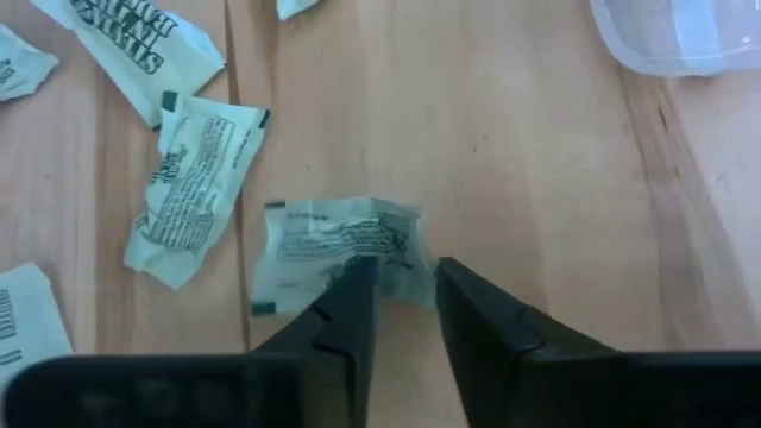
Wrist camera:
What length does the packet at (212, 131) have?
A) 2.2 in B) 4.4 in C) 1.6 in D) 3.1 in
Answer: A) 2.2 in
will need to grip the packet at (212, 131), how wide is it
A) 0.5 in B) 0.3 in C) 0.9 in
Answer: C) 0.9 in
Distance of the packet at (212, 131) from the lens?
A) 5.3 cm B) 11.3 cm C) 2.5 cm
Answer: B) 11.3 cm
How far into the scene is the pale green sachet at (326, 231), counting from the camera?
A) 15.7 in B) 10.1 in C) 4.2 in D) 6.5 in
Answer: C) 4.2 in
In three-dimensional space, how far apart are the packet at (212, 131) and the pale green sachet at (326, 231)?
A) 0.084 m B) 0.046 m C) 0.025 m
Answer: B) 0.046 m
